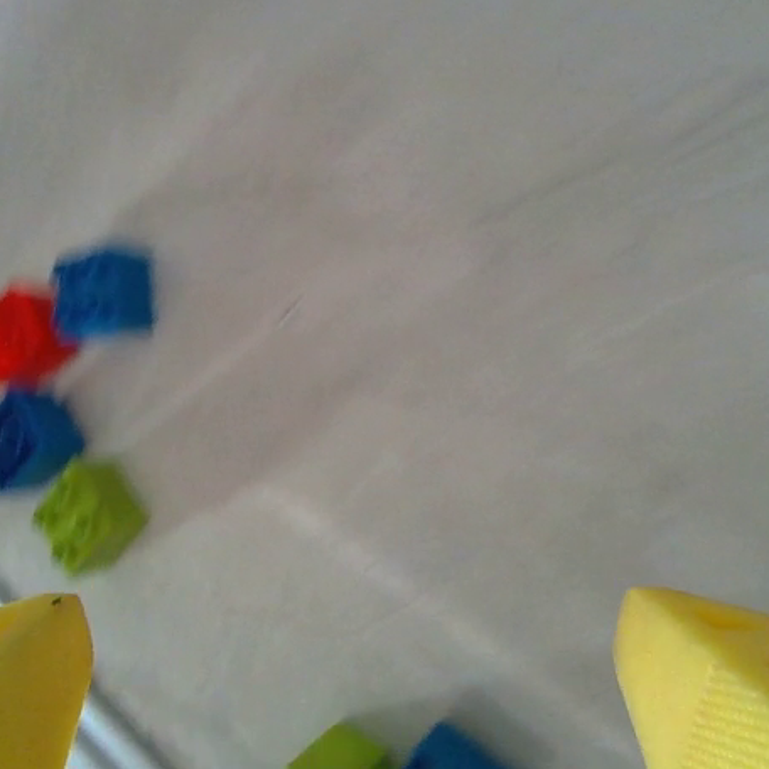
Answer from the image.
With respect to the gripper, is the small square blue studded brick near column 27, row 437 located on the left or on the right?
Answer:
left
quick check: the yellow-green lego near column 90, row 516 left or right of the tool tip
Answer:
left
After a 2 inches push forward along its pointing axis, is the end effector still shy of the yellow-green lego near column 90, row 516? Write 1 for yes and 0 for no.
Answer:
1
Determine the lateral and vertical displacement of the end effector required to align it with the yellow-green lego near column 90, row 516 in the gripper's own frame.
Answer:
3.6 inches left, 3.1 inches down
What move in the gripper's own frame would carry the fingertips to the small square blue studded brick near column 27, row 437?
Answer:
4.8 inches left, 2.4 inches down, 5.9 inches forward
